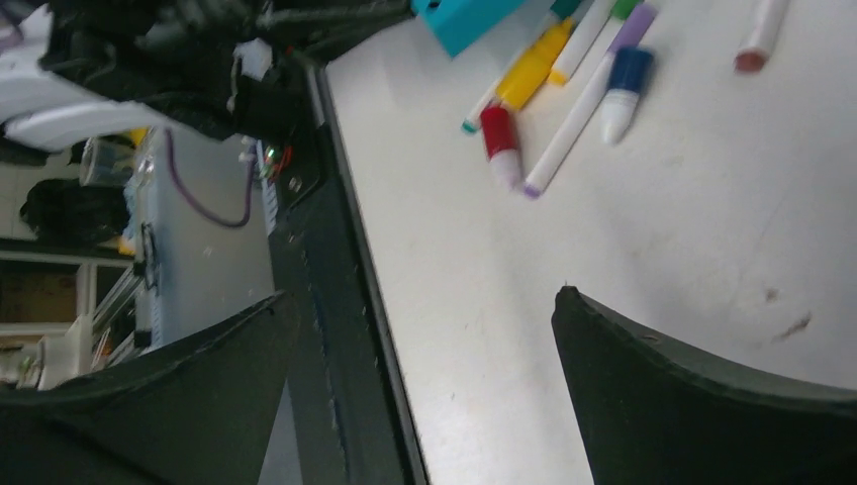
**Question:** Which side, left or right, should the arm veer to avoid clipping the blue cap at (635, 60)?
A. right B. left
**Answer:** B

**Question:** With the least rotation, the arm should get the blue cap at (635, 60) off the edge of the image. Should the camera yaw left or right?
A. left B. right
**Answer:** A

